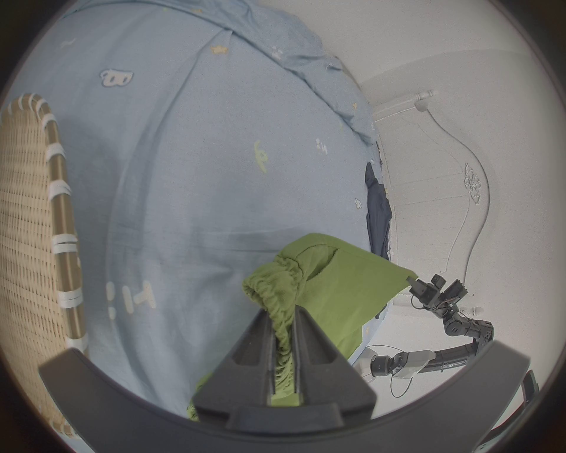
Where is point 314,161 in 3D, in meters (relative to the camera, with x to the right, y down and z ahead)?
(0.068, -0.140, 0.311)

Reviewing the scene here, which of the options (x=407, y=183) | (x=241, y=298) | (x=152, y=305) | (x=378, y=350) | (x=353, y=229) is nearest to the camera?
(x=152, y=305)

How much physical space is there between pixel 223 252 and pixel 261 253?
0.176ft

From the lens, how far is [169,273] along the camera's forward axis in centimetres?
12.3

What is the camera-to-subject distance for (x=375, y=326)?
0.56 meters

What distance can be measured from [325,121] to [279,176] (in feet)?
0.98

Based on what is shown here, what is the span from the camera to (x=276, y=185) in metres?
0.23

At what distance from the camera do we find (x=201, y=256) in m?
0.15

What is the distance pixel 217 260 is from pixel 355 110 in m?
0.69

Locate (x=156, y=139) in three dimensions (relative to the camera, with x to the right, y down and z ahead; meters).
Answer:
(-0.132, -0.092, 0.119)

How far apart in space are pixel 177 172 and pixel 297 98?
1.107 ft

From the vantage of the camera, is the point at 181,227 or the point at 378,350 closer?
the point at 181,227

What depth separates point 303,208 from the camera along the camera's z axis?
270 mm

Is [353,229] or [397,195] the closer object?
[353,229]

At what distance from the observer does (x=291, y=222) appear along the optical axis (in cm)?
24.6

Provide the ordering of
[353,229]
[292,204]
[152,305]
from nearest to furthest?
[152,305]
[292,204]
[353,229]

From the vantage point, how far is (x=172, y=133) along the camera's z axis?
0.13 m

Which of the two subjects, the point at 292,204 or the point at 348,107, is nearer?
the point at 292,204

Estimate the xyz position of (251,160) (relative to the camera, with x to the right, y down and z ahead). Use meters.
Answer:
(-0.043, -0.093, 0.202)

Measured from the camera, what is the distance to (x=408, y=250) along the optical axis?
0.74 meters

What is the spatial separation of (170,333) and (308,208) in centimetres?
27.2

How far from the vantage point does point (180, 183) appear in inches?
5.42

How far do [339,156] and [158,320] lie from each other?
0.51 meters
